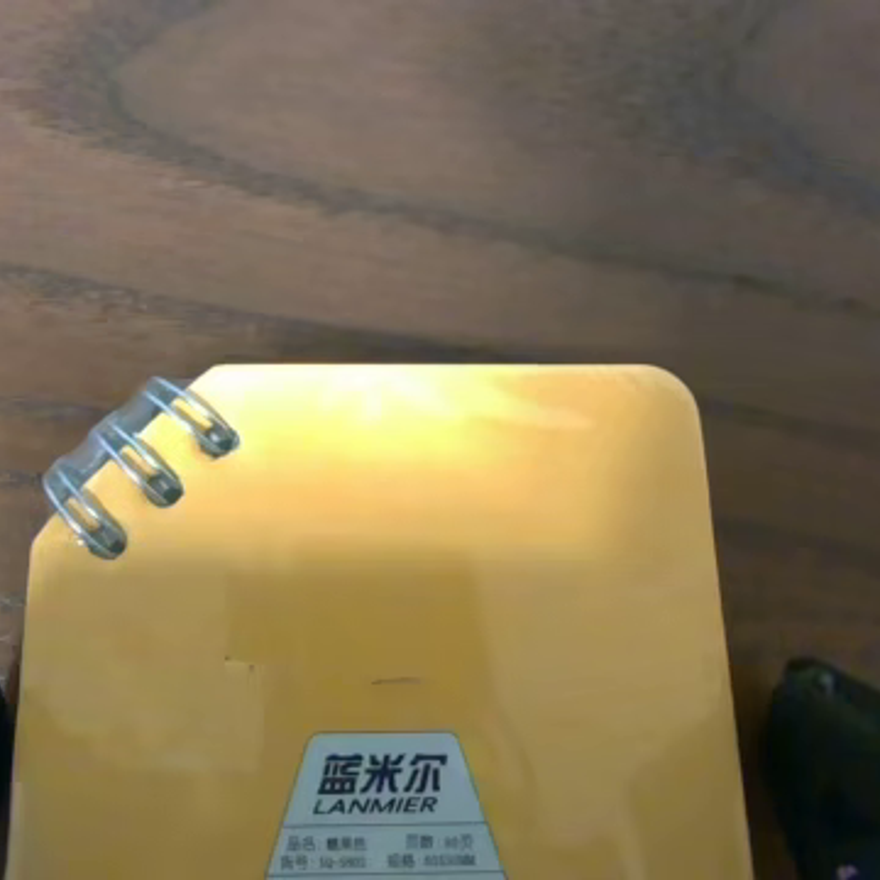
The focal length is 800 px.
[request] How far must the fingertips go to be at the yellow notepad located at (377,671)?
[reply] 1.1cm
